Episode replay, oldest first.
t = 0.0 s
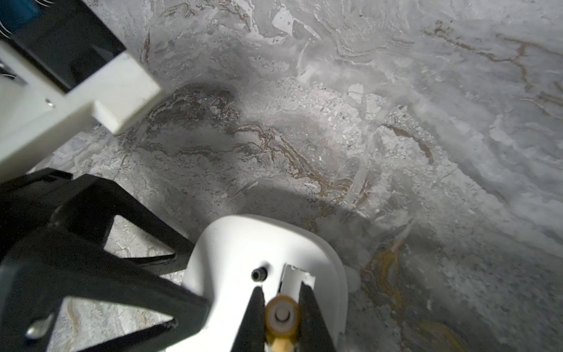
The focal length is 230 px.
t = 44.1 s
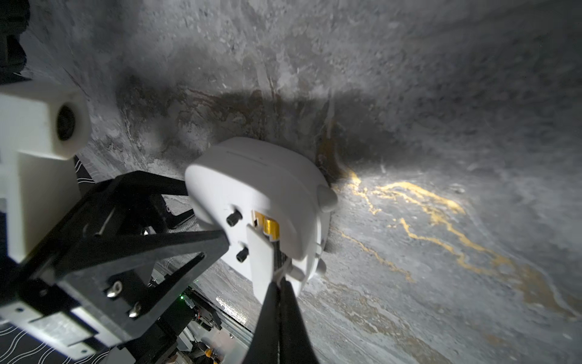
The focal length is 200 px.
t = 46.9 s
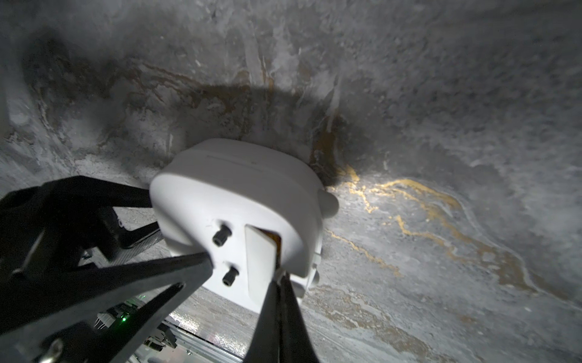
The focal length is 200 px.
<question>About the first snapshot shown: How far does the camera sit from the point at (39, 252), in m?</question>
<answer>The depth is 0.072 m.</answer>
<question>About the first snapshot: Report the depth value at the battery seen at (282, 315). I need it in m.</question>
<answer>Depth: 0.079 m.</answer>
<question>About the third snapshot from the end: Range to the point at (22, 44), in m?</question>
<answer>The point at (22, 44) sits about 0.086 m away.</answer>
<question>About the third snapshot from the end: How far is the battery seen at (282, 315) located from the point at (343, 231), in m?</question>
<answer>Around 0.080 m.</answer>
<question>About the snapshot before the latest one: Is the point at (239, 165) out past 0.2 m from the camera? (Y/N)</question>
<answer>N.</answer>
